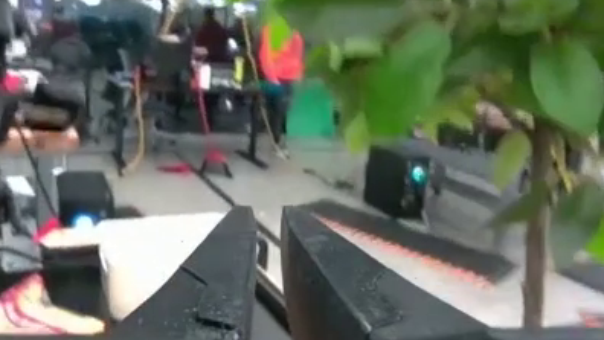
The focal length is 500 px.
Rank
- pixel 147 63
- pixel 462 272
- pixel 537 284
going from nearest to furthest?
pixel 537 284 < pixel 462 272 < pixel 147 63

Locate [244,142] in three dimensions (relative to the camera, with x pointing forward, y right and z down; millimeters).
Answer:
(5099, -603, -285)

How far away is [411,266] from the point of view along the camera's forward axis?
9.524 feet

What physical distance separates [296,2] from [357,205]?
3.74 metres

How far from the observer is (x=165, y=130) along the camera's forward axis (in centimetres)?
460.2

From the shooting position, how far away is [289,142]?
5446mm

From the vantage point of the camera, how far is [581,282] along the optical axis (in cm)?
298.8

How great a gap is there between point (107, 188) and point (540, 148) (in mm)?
2096

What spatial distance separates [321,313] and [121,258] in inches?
22.68

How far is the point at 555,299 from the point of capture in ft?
8.96

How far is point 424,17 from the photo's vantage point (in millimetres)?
174

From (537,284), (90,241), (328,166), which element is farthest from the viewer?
(328,166)

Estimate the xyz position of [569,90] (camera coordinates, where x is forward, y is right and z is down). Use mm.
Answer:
(162, 80, -24)

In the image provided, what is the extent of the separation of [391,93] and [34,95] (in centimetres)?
35.1

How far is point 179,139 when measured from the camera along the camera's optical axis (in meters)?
4.75

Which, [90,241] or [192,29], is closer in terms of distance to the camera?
[90,241]

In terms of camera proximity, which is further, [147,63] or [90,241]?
[147,63]

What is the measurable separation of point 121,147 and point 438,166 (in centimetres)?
267.3

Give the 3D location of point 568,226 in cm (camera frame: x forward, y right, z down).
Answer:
(18.3, 8.9, 1.9)

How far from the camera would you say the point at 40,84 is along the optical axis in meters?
0.41

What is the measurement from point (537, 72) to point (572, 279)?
3.25m

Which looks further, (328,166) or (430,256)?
(328,166)

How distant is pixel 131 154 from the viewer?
14.182 feet
